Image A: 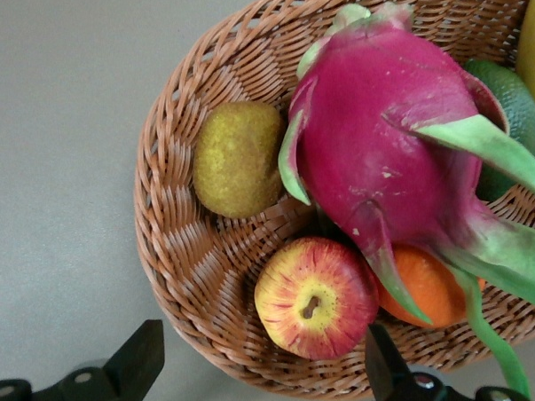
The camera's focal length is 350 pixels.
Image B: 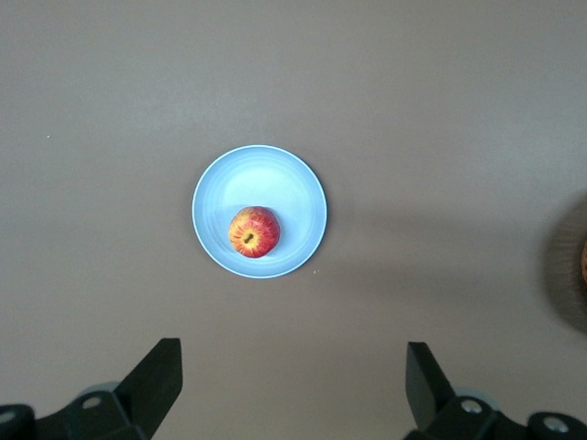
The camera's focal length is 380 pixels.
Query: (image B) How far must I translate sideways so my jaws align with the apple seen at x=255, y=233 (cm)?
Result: 7.9 left
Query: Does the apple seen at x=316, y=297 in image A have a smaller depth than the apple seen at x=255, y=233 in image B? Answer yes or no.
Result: Yes
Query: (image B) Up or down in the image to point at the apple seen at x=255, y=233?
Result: up
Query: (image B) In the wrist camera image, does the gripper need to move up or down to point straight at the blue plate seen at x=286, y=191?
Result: up
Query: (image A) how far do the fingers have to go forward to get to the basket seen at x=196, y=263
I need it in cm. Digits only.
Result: 4.4
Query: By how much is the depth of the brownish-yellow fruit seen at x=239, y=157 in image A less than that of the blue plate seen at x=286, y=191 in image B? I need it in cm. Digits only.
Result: 39.9
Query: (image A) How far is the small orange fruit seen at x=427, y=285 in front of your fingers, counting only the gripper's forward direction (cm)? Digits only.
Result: 2.7
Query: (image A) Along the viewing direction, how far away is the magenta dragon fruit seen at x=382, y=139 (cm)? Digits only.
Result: 14.9
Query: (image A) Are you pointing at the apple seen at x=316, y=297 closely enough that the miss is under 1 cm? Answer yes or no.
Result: No
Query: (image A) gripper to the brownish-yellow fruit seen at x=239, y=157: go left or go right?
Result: left
